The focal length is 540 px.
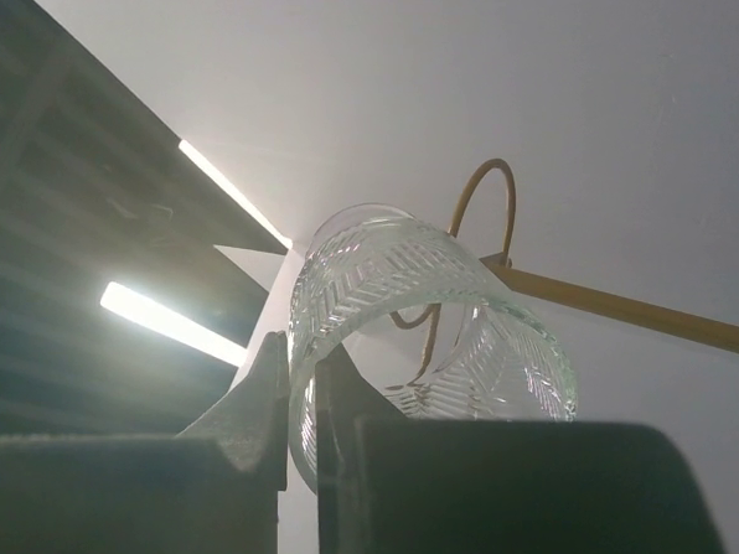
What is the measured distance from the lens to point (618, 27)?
359 millimetres

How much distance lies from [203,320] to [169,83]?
2.27 m

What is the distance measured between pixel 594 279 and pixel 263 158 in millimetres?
505

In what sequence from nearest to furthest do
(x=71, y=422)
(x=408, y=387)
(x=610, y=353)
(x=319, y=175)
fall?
(x=408, y=387) → (x=319, y=175) → (x=610, y=353) → (x=71, y=422)

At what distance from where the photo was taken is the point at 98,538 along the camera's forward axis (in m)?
0.03

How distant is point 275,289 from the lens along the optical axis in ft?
3.87

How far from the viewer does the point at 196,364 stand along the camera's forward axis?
285.2 cm

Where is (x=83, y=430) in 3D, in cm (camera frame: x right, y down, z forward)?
(-129.1, 69.6, 229.9)

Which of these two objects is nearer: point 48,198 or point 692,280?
point 692,280

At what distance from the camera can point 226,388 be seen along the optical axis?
3.12 meters

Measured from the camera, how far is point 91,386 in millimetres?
2284

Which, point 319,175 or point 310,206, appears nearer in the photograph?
point 319,175

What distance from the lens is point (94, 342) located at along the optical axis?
2251 millimetres

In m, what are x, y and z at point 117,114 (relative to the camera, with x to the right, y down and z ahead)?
(-1.040, -0.671, 2.115)

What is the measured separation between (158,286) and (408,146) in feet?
7.14

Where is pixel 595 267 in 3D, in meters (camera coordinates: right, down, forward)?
(0.289, -0.013, 0.722)

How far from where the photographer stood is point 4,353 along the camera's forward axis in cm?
190.6

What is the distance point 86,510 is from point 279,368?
3.19 inches

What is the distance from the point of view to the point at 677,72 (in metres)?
0.38

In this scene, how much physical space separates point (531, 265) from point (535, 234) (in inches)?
4.38

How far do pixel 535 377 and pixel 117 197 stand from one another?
93.02 inches

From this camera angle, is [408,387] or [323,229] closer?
[408,387]

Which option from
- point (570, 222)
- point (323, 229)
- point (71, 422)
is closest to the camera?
point (570, 222)
